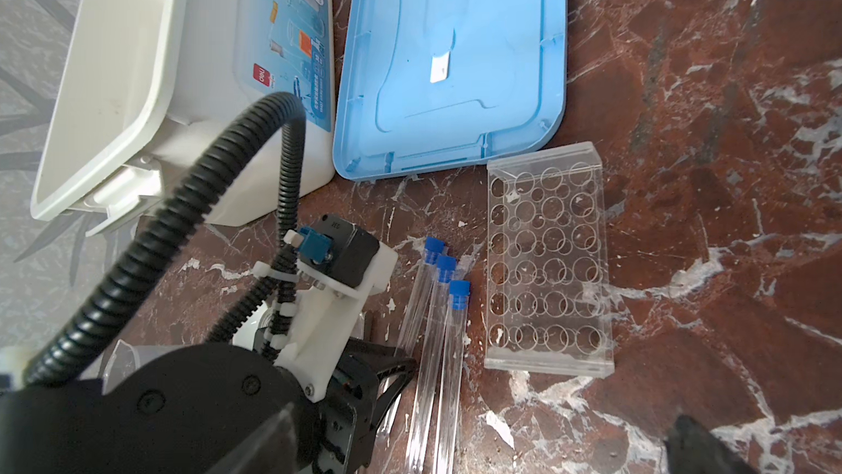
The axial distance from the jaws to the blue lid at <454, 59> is 12.3 inches.
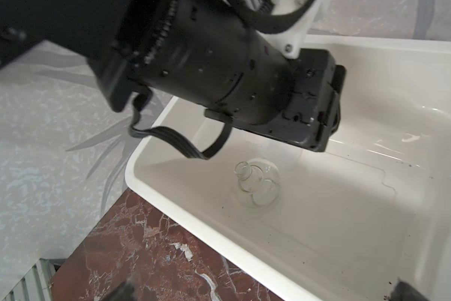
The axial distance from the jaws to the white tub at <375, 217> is 7.7 inches.
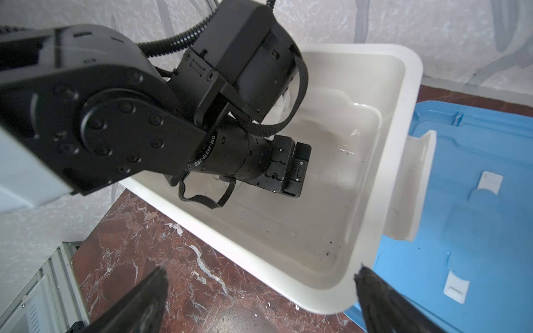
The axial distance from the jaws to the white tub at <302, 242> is 6.2 inches.
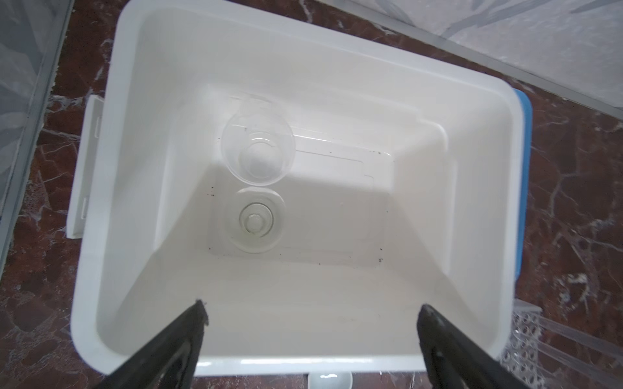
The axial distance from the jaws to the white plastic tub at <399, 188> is 9.8 inches.
